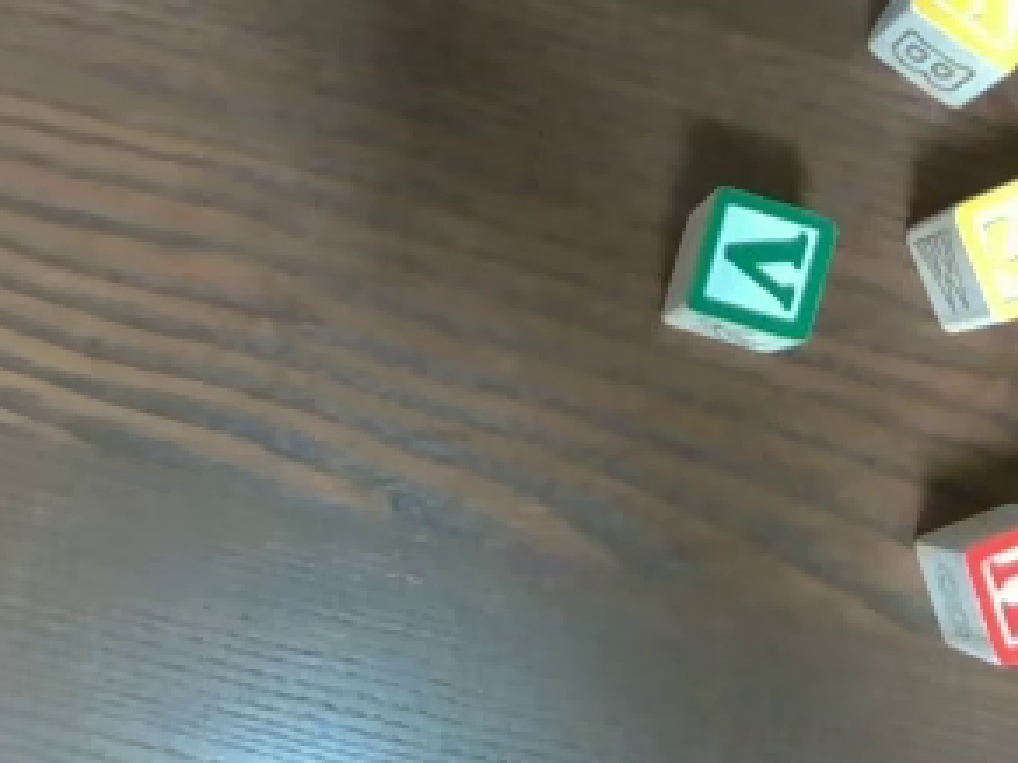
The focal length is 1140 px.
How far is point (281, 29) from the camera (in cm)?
28.3
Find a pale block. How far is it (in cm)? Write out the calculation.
Location: (753, 264)
Opposite edges: (681, 251), (822, 293)
Size in pixels = sqrt((822 - 681)**2 + (293 - 251)**2) = 147 px
True size ~ 3.4 cm
Distance from the camera = focal length * true size / size in pixels = 1140 * 3.4 / 147 = 26.4 cm
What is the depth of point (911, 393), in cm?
29.6
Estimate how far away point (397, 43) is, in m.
0.285
